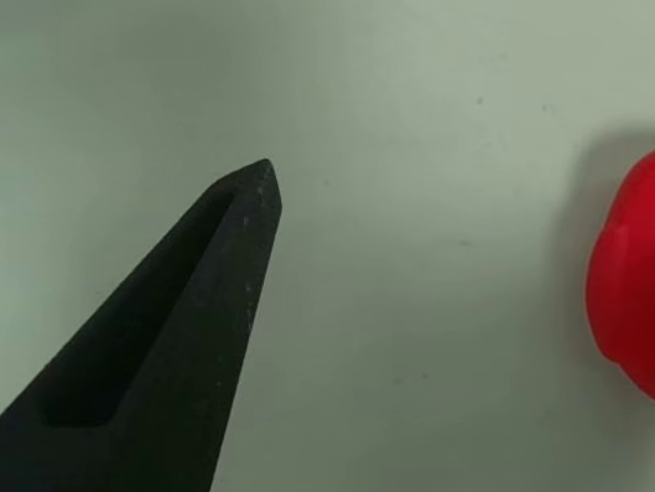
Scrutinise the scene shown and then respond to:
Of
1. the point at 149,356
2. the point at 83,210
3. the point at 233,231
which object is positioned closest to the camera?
the point at 149,356

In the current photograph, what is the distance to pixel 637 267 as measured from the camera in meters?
0.13

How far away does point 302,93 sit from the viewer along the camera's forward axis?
173 mm

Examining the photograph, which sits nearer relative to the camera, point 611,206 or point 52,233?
point 611,206

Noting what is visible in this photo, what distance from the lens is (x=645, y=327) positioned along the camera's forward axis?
0.13 metres

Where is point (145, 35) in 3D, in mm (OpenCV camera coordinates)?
(-38, -46, 183)

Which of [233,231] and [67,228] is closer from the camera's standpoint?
[233,231]

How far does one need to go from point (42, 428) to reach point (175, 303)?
0.068 feet

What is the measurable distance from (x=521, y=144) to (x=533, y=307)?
3.4 centimetres

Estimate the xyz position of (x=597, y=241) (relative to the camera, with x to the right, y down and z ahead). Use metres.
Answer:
(0.049, -0.001, 0.140)

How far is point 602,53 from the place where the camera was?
156 mm

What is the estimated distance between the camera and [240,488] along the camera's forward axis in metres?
0.17

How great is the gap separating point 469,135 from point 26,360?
0.342 feet

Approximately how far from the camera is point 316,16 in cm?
17.3

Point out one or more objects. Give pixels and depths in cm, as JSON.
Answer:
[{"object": "green tray", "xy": [91, 4], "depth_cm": 18.6}]

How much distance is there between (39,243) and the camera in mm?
187

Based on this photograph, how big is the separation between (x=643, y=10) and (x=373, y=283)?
3.14 inches

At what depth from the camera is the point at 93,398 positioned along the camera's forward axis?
8.7 cm
